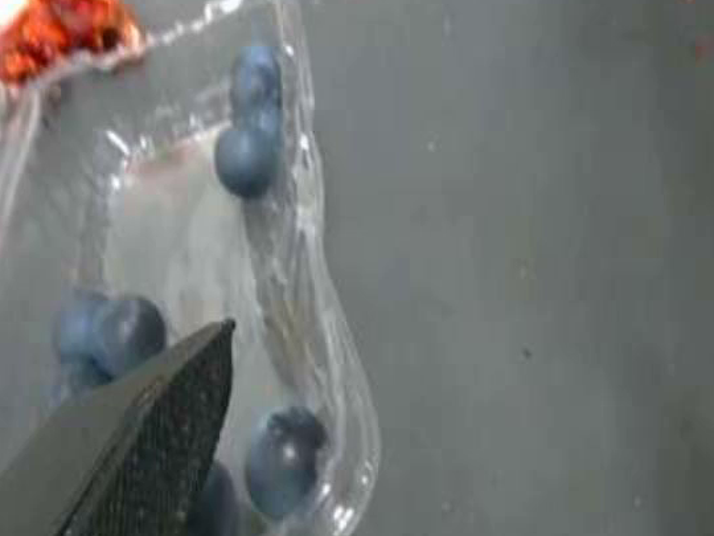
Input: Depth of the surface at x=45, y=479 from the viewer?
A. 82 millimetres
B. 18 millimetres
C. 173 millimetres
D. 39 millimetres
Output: A
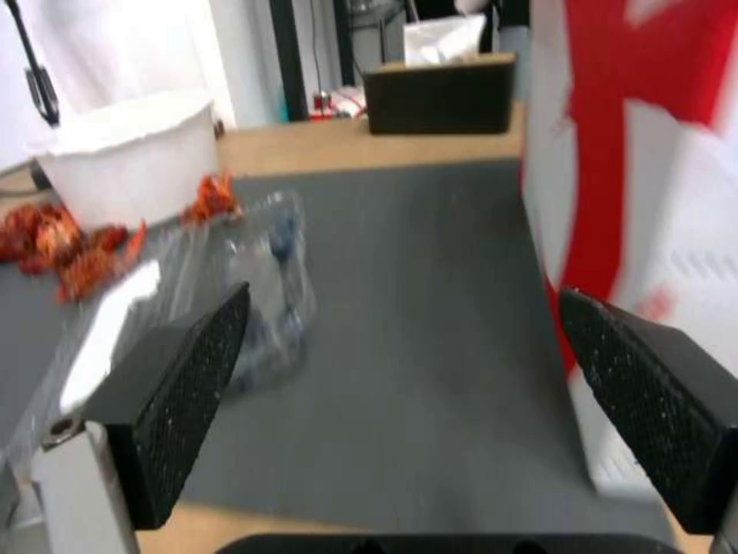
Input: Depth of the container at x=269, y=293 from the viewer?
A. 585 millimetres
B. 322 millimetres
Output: B
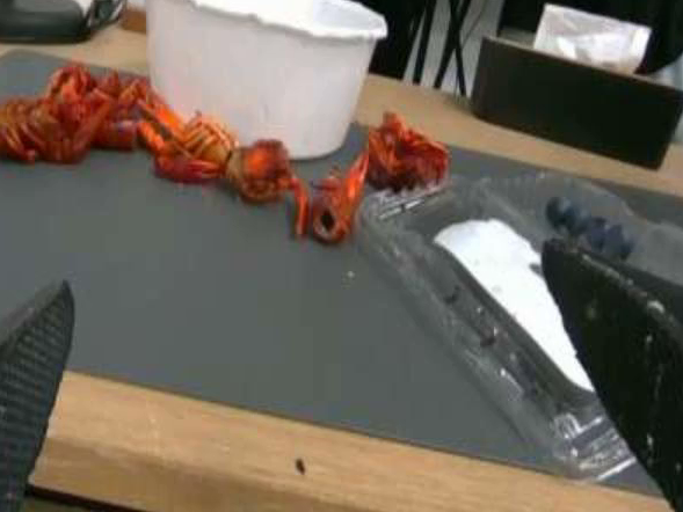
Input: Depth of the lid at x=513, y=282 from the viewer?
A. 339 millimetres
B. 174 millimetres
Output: A
